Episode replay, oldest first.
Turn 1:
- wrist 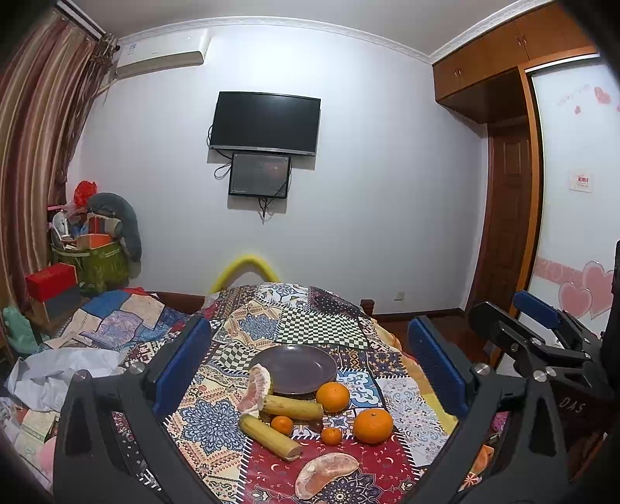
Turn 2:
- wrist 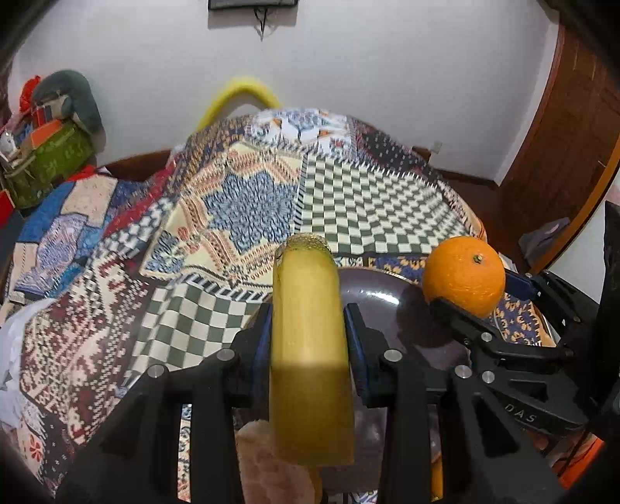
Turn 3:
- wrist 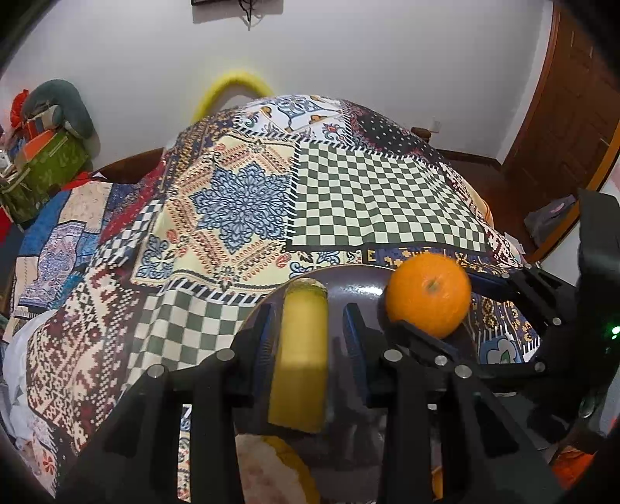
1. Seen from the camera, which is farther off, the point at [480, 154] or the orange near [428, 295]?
point at [480, 154]
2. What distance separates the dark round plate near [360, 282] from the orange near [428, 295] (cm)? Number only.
7
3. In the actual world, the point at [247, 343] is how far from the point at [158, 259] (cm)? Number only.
19
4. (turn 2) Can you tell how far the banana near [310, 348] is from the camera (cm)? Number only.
9
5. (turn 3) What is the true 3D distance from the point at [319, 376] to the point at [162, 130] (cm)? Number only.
140
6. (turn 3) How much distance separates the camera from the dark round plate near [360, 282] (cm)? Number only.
20
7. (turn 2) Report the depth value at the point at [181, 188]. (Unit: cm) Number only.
34
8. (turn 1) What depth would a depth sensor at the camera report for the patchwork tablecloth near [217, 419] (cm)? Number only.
30
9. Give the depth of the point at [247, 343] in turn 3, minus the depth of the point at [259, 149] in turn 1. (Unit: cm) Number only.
-138
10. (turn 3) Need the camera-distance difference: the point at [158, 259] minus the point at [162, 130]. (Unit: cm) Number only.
-79
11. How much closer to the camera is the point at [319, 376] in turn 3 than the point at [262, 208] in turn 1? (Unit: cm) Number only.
148
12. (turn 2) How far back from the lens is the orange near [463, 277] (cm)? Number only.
13
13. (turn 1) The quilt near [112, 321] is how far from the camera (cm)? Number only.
71
